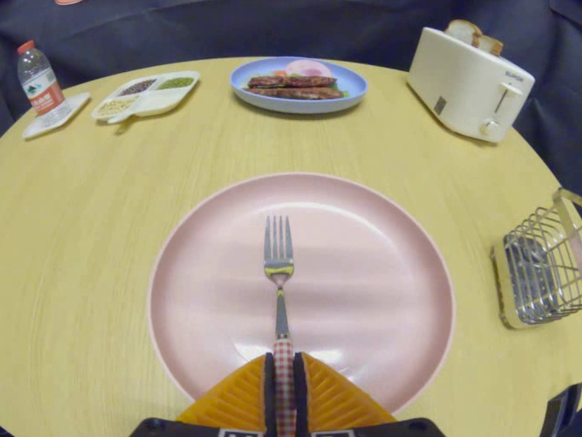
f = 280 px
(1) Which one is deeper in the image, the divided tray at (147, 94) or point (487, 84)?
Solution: the divided tray at (147, 94)
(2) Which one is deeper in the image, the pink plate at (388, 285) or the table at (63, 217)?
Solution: the table
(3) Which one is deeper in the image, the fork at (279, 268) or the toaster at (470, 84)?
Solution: the toaster
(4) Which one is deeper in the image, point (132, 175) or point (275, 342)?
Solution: point (132, 175)
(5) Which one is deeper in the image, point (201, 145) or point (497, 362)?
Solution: point (201, 145)
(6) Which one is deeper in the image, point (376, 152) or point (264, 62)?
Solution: point (264, 62)
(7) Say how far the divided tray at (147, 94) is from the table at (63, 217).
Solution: 0.249 meters
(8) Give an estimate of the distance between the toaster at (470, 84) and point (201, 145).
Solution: 0.356 meters
